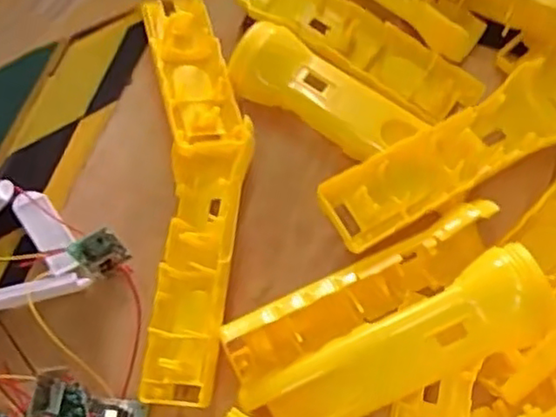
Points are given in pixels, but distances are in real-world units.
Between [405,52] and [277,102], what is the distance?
0.09 m

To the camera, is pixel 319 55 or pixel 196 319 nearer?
pixel 196 319

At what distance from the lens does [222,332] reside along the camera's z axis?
1.102ft

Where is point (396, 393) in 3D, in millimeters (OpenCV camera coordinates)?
(60, 93, 323)

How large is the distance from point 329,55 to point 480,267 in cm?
16.8

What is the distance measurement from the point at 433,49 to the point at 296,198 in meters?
0.13

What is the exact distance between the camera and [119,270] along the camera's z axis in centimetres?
37.7

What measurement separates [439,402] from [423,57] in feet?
0.71

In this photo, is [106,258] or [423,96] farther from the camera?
[423,96]

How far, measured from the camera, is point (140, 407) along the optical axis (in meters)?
0.35

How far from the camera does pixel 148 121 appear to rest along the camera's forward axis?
0.42 meters

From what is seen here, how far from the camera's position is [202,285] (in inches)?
14.38

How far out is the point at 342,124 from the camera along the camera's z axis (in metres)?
0.39

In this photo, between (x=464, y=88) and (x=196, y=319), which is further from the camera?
(x=464, y=88)

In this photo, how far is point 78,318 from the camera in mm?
378

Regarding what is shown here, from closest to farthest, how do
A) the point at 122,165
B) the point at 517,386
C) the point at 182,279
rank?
the point at 517,386 → the point at 182,279 → the point at 122,165

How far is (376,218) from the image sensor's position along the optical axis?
35.0 cm

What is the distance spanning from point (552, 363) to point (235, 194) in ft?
0.63

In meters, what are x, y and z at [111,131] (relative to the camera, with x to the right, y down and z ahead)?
(-0.104, -0.048, 0.416)

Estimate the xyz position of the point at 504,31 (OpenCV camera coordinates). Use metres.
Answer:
(0.148, -0.115, 0.430)

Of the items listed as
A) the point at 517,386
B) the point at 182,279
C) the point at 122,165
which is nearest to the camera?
the point at 517,386

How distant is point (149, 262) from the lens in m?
0.38

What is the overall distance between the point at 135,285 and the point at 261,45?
0.16 meters
